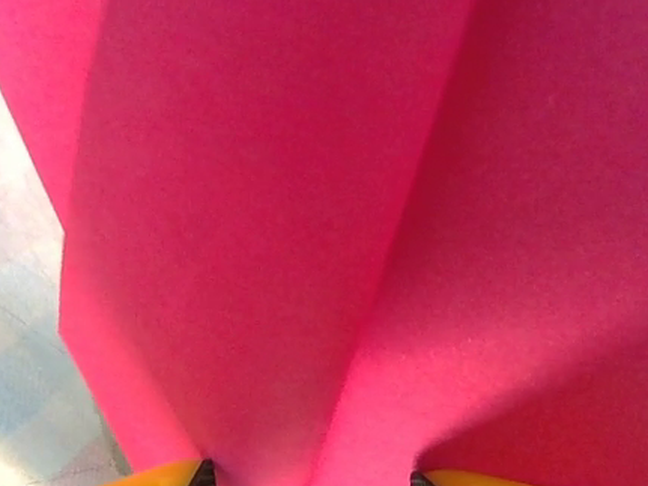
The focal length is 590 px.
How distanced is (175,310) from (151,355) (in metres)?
0.014

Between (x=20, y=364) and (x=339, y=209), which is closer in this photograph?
(x=339, y=209)

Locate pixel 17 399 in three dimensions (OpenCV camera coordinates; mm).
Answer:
(-83, 42, 156)

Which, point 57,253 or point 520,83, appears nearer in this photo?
point 520,83

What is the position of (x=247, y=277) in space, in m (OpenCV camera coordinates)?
(-0.010, 0.005, 0.078)

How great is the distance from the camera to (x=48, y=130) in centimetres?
8.3

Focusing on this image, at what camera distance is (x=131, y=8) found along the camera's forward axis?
0.216ft

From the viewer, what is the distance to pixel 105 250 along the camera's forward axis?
87 mm

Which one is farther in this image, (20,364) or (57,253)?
(20,364)

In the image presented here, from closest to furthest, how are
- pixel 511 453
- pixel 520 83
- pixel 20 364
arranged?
1. pixel 520 83
2. pixel 511 453
3. pixel 20 364

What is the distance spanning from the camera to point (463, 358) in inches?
2.77

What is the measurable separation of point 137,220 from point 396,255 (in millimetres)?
37

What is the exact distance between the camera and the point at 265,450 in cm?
9.6

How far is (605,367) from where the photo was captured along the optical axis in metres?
0.063

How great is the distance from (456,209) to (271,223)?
2.3cm

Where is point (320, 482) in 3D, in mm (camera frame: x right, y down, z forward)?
(0, 39, 95)

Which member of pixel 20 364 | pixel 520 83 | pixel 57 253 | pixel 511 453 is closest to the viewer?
pixel 520 83

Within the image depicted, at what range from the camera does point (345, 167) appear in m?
0.064

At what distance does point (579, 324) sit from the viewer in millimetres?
62

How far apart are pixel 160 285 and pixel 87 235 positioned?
14 millimetres

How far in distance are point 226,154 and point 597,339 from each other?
4.6 centimetres

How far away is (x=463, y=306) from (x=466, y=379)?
11 mm

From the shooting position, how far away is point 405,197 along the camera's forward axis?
63 millimetres
